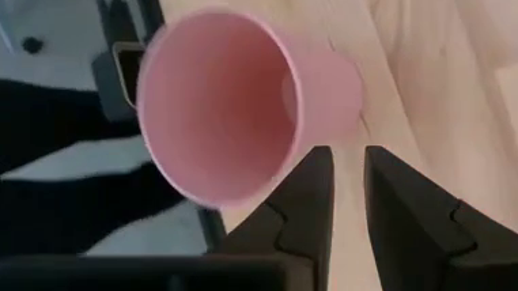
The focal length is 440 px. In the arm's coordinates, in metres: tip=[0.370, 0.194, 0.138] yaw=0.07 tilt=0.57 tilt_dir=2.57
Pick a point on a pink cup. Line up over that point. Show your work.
Pink cup: at (250, 95)
Spot straight below the gripper: (455, 114)
Error right in the image ≈ -0.107 m
Error up in the image ≈ 0.009 m
Image right, in the arm's axes = (cos(yaw), sin(yaw)) = (cos(0.07), sin(0.07)) = (0.998, 0.070)
Image up, in the arm's axes = (-sin(yaw), cos(yaw)) = (-0.070, 0.998)
Move = error right · image right + error up · image up = -0.107 · (0.998, 0.070) + 0.009 · (-0.070, 0.998) = (-0.107, 0.001) m
New position = tip + move = (0.370, 0.194) + (-0.107, 0.001) = (0.263, 0.195) m
Length of the move = √((-0.107)² + 0.001²) = 0.107 m
Lined up before moving (within 0.02 m)? 0.107 ≥ 0.02, so no
